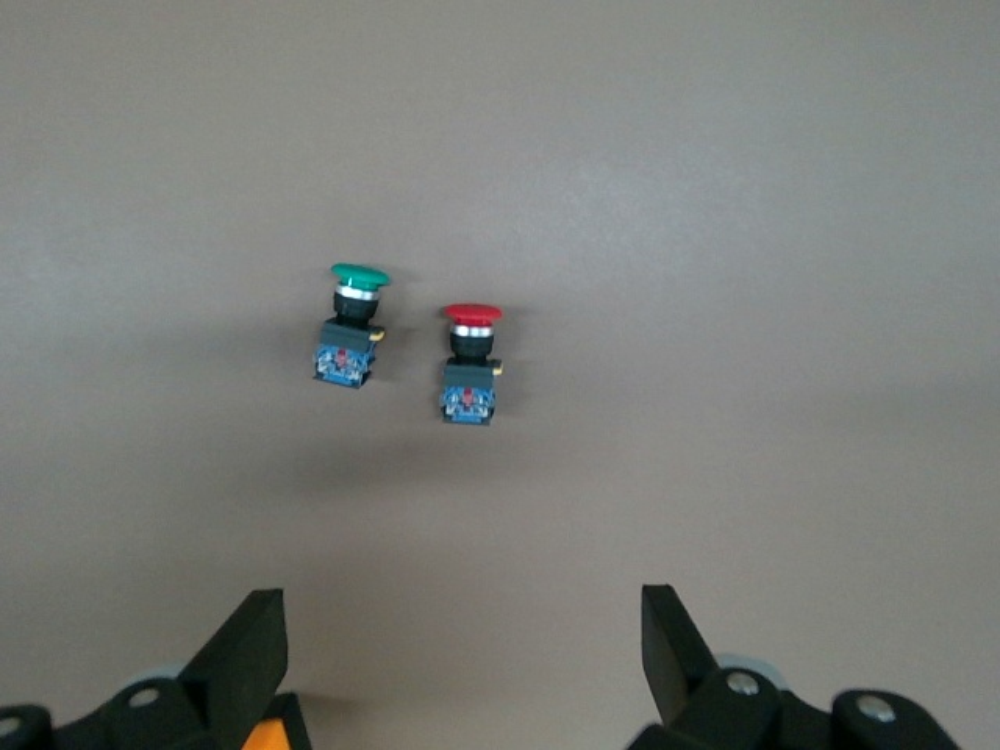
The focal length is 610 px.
<question>Along the hand's own axes, what displacement gets it to the green-capped button at (360, 277)?</question>
<answer>7.8 cm to the left, 9.7 cm up, 23.2 cm forward</answer>
